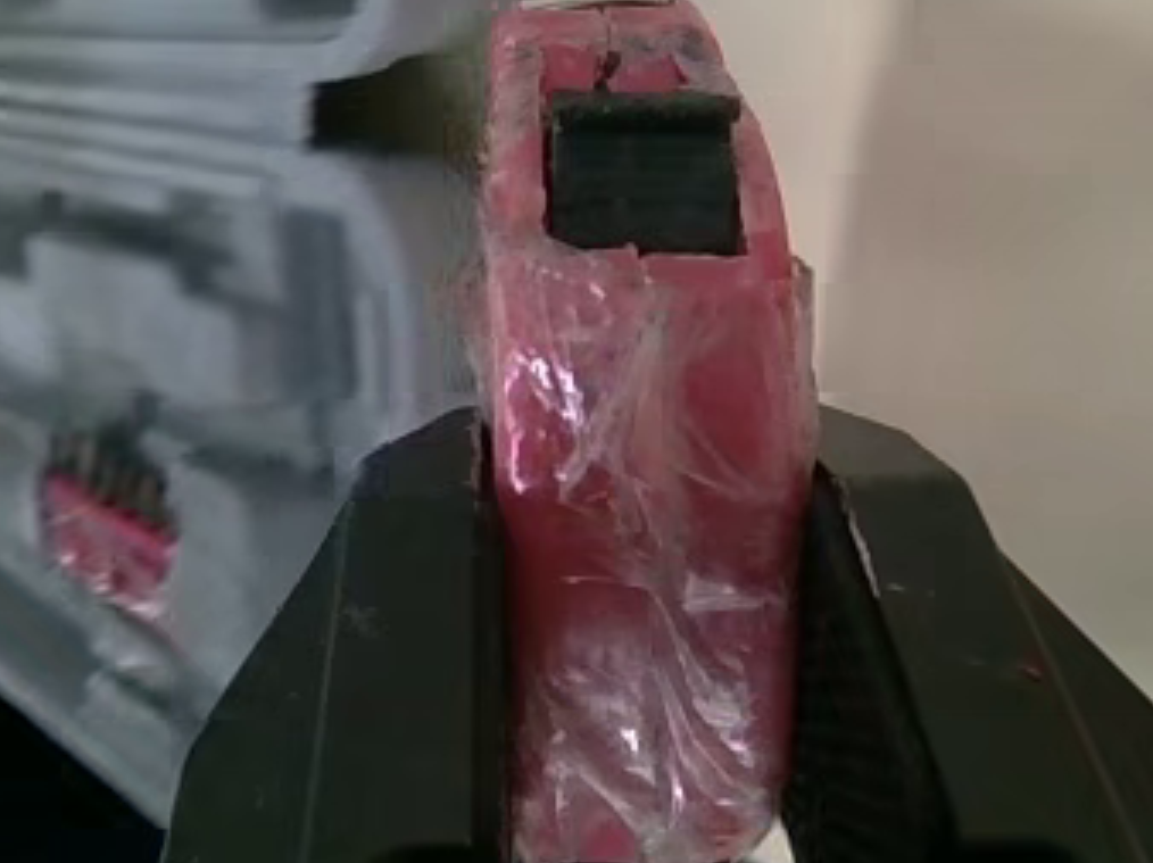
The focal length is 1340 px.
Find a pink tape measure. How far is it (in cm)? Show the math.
Pixel: (636, 240)
Edge pixels: (492, 453), (811, 431)
Apparent span = √((811 − 492)² + (453 − 431)²) = 320 px
Physical span ≈ 1.8 cm
Distance from the camera = focal length × physical span ÷ apparent span = 1340 × 1.8 ÷ 320 = 7.5 cm
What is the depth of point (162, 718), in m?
0.243
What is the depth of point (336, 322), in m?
0.181
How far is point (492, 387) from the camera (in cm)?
7.5
